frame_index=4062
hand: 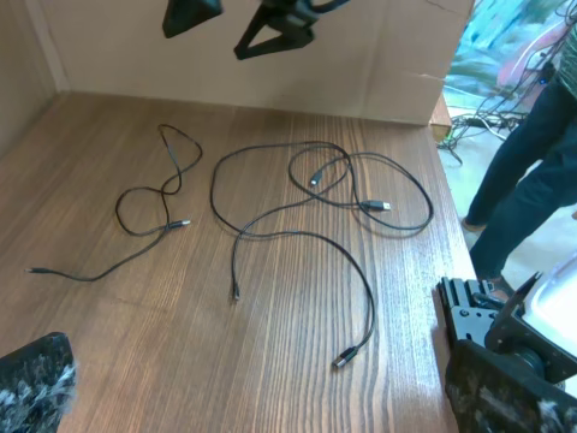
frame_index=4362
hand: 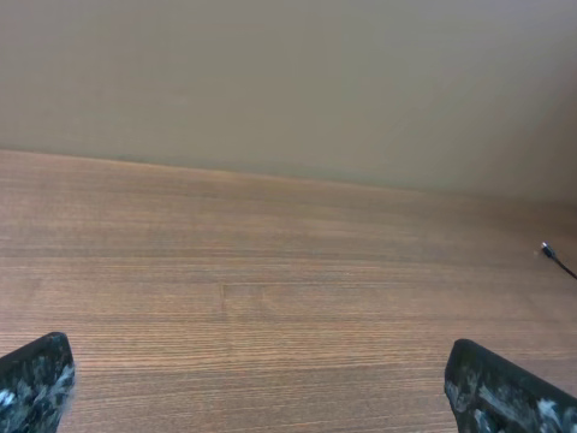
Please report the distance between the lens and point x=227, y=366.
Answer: 0.301 m.
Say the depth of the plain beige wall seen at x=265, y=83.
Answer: 0.588 m.
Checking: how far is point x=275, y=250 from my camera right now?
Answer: 0.458 m.
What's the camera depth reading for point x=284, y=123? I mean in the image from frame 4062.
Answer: 0.791 m.
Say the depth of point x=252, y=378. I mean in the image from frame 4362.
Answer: 0.297 m.
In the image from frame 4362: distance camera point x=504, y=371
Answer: 0.077 m.
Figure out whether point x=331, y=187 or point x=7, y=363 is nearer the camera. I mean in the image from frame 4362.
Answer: Point x=7, y=363.
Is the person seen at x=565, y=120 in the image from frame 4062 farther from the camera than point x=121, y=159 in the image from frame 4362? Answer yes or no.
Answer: Yes.
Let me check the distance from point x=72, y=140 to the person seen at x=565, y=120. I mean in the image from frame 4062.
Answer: 1.319 m.
